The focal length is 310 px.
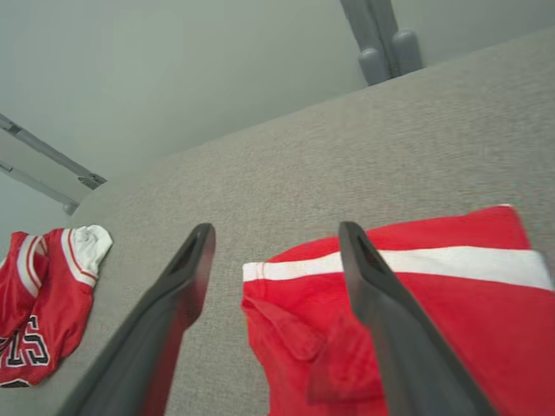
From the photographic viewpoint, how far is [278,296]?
226 mm

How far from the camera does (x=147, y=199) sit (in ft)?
1.341

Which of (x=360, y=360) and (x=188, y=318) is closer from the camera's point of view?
(x=188, y=318)

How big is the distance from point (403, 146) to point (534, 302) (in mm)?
132

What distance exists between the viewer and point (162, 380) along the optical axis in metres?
0.067

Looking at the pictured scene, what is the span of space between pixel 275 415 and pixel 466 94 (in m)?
0.262

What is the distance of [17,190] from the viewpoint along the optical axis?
769 mm

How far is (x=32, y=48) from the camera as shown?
22.77 inches

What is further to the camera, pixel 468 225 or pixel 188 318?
pixel 468 225

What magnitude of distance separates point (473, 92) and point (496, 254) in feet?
0.439

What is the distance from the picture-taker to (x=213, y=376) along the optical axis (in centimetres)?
22.5

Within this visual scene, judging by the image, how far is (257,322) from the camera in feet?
0.723

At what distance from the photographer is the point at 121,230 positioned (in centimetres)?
40.1

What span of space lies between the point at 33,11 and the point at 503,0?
0.754 meters

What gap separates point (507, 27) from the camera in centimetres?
46.5

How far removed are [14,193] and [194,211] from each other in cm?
72.7

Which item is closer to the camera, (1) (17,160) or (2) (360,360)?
(2) (360,360)

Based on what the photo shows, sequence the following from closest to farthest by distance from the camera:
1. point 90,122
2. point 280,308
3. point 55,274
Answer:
point 280,308 → point 55,274 → point 90,122

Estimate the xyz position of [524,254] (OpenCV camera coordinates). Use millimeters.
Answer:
(130, 24, 167)

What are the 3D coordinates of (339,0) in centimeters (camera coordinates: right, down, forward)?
(9.3, -31.0, 46.3)

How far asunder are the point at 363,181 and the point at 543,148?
4.32 inches

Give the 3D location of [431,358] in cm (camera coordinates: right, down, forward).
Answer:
(3.0, 3.0, 6.3)

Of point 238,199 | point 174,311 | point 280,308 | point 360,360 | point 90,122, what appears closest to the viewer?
point 174,311
